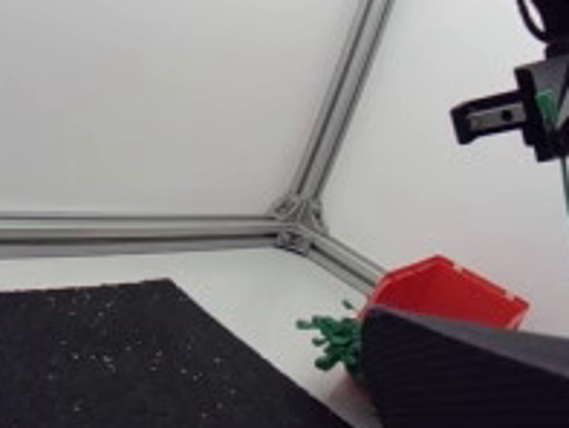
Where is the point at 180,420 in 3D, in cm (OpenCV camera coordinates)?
(-7.8, 16.6, 50.2)

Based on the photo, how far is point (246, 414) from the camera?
0.546m

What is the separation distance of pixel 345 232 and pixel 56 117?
531mm

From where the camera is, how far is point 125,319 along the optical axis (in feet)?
2.014

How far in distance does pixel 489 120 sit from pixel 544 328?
2.042 feet

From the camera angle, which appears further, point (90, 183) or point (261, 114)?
point (261, 114)

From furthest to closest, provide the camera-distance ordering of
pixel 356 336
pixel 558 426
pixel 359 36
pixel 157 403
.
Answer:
pixel 359 36 → pixel 356 336 → pixel 157 403 → pixel 558 426

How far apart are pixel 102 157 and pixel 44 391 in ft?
1.176

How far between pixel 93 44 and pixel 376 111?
0.496m

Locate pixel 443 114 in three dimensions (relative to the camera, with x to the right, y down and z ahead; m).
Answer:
(0.240, -0.143, 0.951)

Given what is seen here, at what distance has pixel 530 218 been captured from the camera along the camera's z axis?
2.877ft

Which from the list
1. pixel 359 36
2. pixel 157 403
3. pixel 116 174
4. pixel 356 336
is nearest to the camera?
pixel 157 403

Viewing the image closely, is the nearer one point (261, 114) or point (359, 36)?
point (261, 114)

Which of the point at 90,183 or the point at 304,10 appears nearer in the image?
the point at 90,183

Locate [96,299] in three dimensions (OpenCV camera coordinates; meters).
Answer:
(-0.184, 0.087, 0.627)

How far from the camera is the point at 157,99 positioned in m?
0.774

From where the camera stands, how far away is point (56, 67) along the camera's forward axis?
2.128 ft

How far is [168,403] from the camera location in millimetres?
517

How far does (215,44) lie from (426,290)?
16.21 inches

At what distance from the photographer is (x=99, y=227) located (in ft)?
2.445

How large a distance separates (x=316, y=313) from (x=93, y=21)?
0.460 meters

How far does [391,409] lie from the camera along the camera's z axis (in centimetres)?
9.9

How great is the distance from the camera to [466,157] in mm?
932
